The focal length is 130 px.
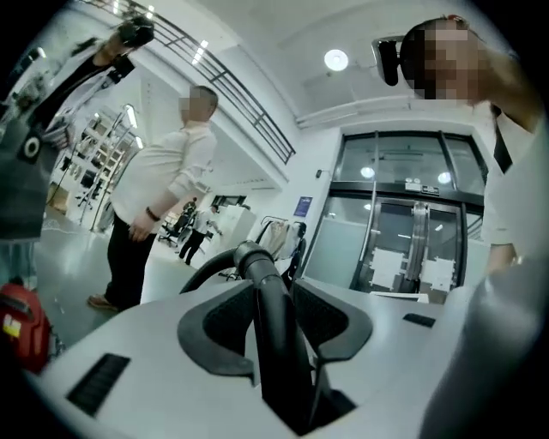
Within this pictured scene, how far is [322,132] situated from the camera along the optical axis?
3250 millimetres

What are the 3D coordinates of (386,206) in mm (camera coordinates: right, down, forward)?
(2013, -196, 1878)

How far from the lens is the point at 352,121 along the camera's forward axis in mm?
2658

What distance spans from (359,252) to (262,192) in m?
2.849

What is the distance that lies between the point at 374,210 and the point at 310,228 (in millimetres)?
1225

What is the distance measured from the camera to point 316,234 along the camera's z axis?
254.3cm

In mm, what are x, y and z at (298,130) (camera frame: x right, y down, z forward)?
(787, -2737, 3626)

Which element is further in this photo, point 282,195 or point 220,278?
point 282,195

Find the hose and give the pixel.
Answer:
(256, 266)

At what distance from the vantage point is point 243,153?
237.0 centimetres

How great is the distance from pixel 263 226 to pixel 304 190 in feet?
3.833

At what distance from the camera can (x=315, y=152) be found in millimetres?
3052

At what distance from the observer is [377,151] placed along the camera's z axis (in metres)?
2.270

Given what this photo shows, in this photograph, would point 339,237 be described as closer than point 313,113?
Yes

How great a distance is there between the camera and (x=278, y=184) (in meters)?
3.066

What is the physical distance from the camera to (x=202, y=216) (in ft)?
8.702

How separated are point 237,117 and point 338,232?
2826 mm

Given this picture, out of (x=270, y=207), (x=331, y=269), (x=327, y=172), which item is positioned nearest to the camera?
(x=331, y=269)
